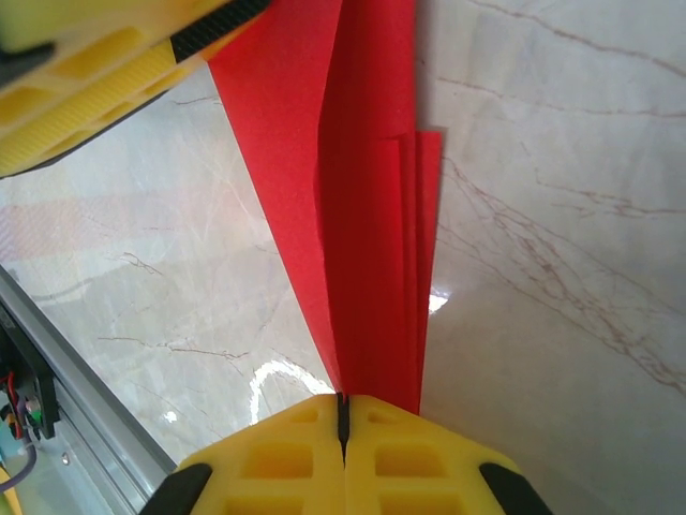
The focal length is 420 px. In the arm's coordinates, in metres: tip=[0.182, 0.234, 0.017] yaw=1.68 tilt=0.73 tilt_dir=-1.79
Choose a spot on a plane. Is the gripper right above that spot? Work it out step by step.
Plane: at (370, 215)
Going straight down, the gripper lands at: (371, 398)
Offset right in the image ≈ 0.002 m
Offset up in the image ≈ 0.045 m
Image right, in the arm's axes = (cos(yaw), sin(yaw)) = (cos(1.68), sin(1.68)) = (-0.109, 0.994)
Image up, in the arm's axes = (-sin(yaw), cos(yaw)) = (-0.994, -0.109)
Move = offset right × image right + offset up × image up = 0.002 × (-0.109, 0.994) + 0.045 × (-0.994, -0.109) = (-0.045, -0.003) m
New position = tip + move = (0.182, 0.234) + (-0.045, -0.003) = (0.137, 0.231) m
Length of the move = √((-0.045)² + (-0.003)²) = 0.045 m
Lined up (within 0.02 m)? 0.045 ≥ 0.02, so no
